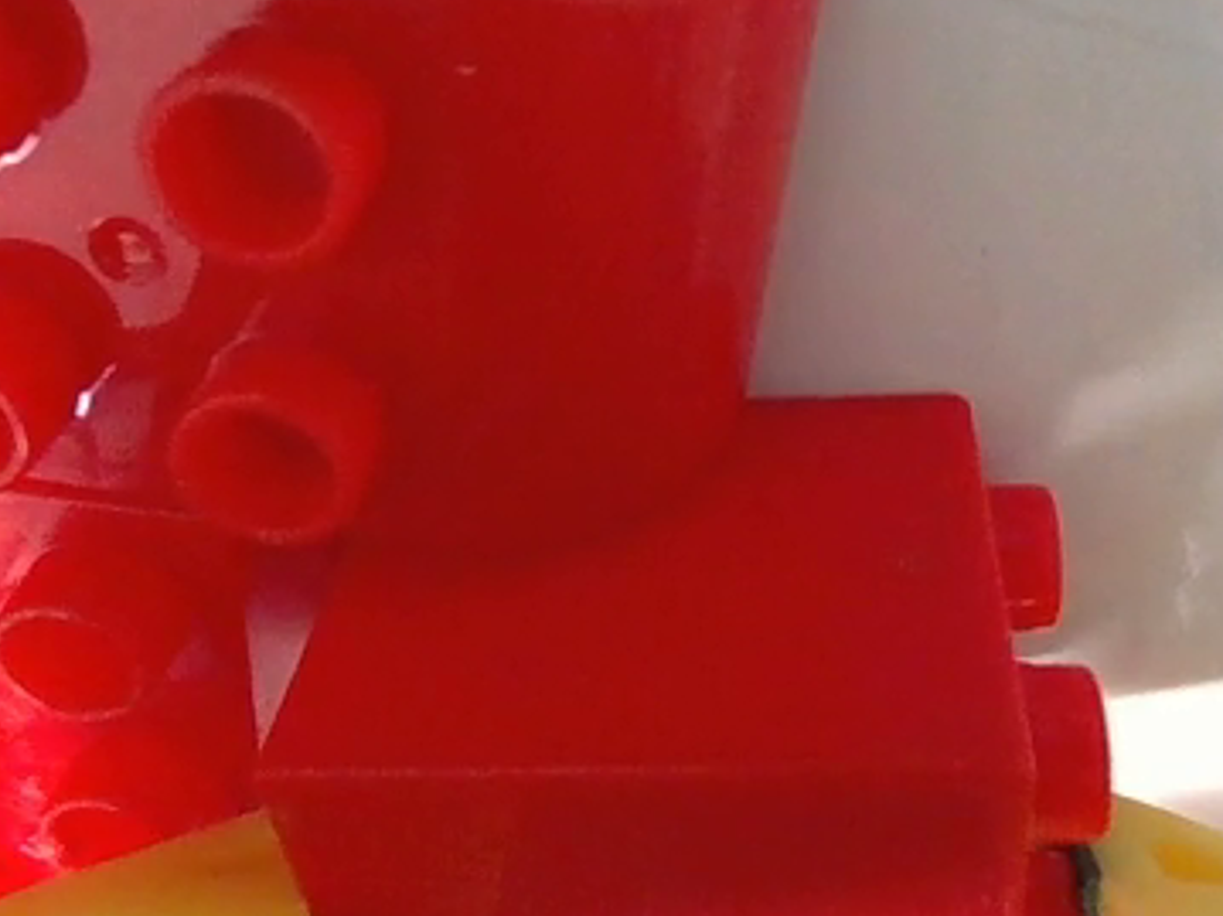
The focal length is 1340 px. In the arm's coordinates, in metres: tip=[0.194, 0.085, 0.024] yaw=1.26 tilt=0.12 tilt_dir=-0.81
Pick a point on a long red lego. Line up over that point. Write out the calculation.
Long red lego: at (8, 672)
Where the gripper would land: (721, 859)
Error right in the picture ≈ -0.039 m
Error up in the picture ≈ 0.025 m
Picture right, in the arm's axes = (cos(yaw), sin(yaw)) = (cos(1.26), sin(1.26)) = (0.306, 0.952)
Picture up, in the arm's axes = (-sin(yaw), cos(yaw)) = (-0.952, 0.306)
Move = error right · picture right + error up · picture up = -0.039 · (0.306, 0.952) + 0.025 · (-0.952, 0.306) = (-0.036, -0.029) m
Goal = tip + move = (0.194, 0.085) + (-0.036, -0.029) = (0.158, 0.056) m
Distance to move = √((-0.036)² + (-0.029)²) = 0.046 m
Lined up before the move (within 0.02 m)? 0.046 ≥ 0.02, so no
